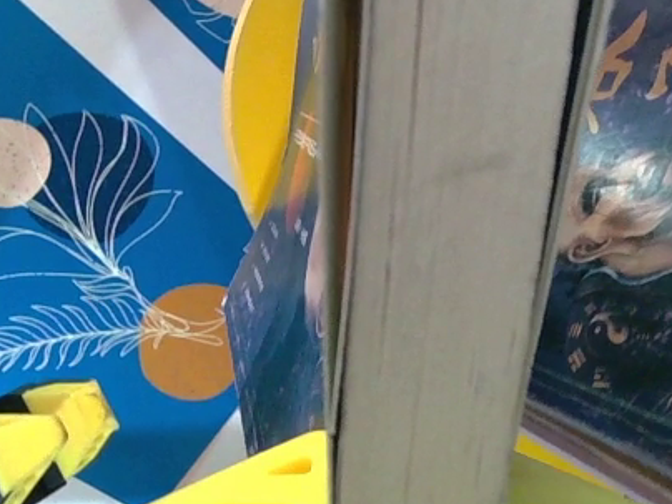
pixel <25, 368> depth (from camera): 0.83 metres
direct distance pixel <656, 398>–pixel <248, 160>: 0.18 metres
pixel <25, 368> to pixel <9, 14> straight line: 0.42 metres
farther from lens, pixel <656, 398> or pixel <9, 14>: pixel <9, 14>
camera depth of pixel <198, 421>: 0.92 metres
nearer the camera, pixel <79, 431> or pixel <87, 155>: pixel <79, 431>
